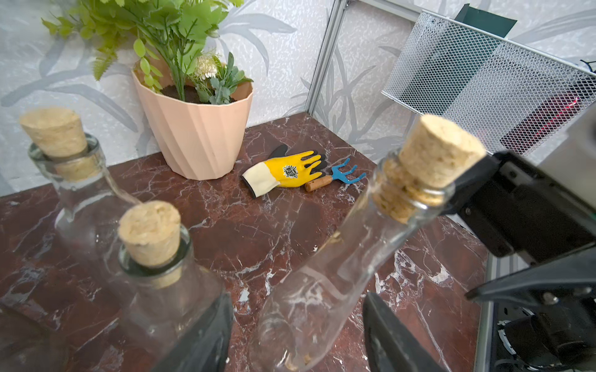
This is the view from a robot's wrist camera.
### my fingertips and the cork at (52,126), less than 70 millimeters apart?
No.

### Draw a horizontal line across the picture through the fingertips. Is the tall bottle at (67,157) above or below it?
Above.

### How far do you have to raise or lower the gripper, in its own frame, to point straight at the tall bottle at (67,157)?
48 millimeters up.

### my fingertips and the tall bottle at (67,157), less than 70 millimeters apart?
No.

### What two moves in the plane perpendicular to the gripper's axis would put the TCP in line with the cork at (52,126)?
127 millimeters left; 65 millimeters up.

